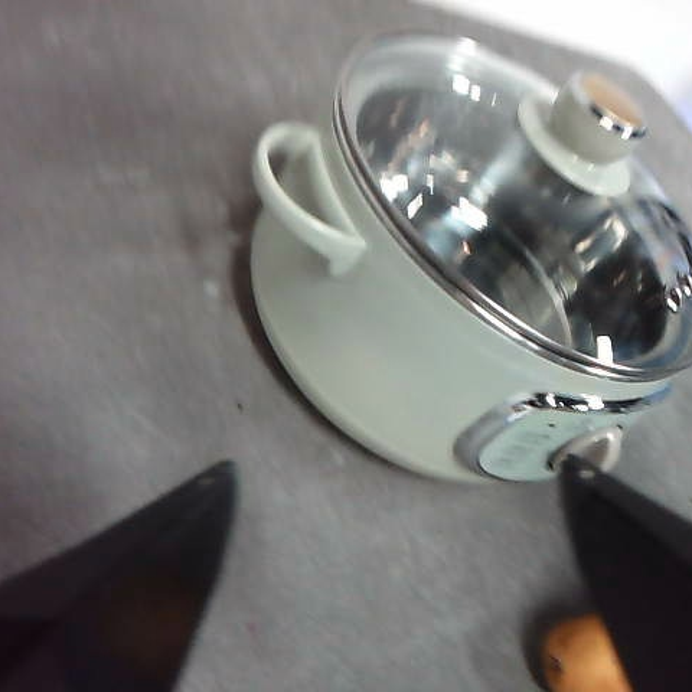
Query: The pot near <555, 313> left of the gripper?
Result: No
Query: Along the gripper's pointing direction, how far is the fingertip plane from the pot near <555, 313>? Use inches.
Result: Approx. 11.1 in
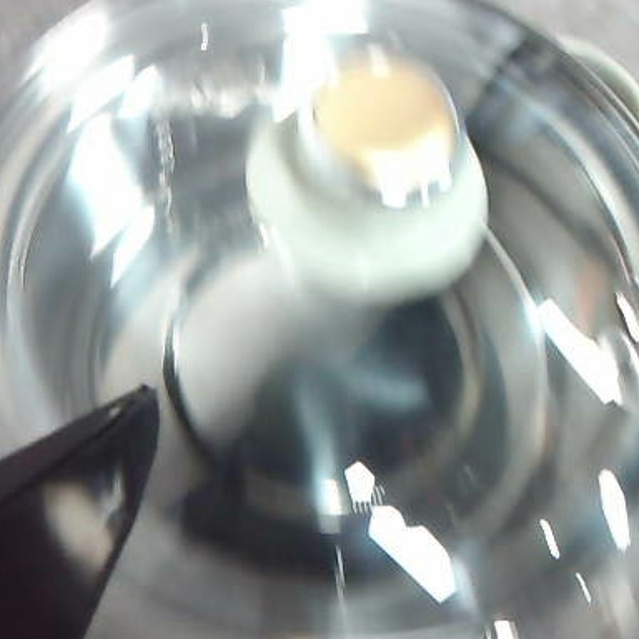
Query: The lid near <303, 193> left of the gripper?
Result: Yes
Query: Along the gripper's pointing direction, how far is the fingertip plane from the lid near <303, 193>? Use inches.
Result: Approx. 3.1 in
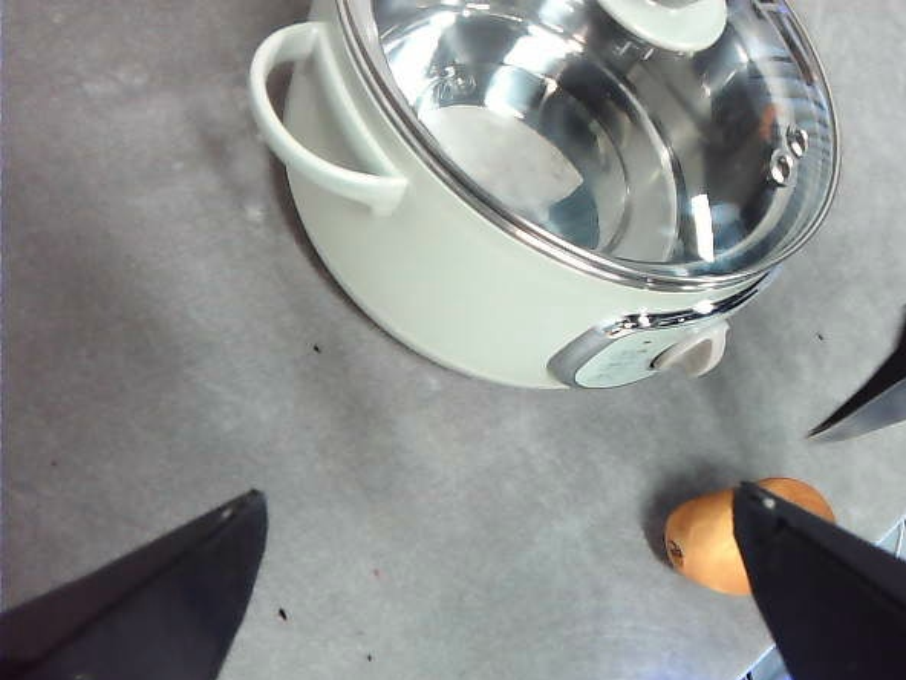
Query: The pot near <548, 190> left of the gripper?
Result: No
Query: Along the gripper's pointing direction, how far is the fingertip plane from the lid near <651, 164>? Use inches.
Result: Approx. 12.3 in
